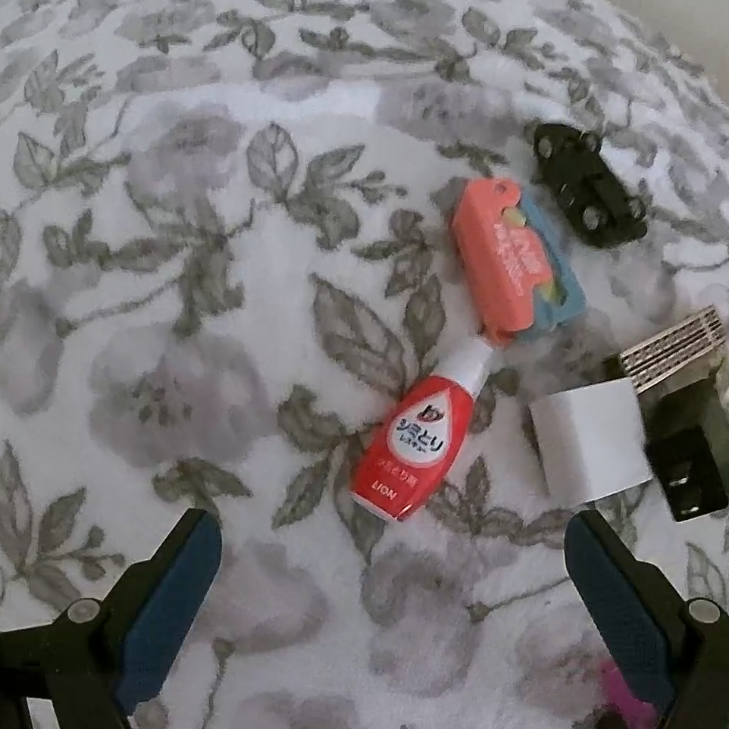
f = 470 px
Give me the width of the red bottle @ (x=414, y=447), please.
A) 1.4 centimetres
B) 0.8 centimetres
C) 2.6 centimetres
C
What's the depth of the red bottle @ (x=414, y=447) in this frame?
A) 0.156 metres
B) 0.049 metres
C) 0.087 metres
A
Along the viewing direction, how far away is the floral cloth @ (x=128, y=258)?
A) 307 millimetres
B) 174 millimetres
B
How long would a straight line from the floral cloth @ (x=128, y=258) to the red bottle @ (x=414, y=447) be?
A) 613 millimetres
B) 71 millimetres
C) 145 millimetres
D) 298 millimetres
C
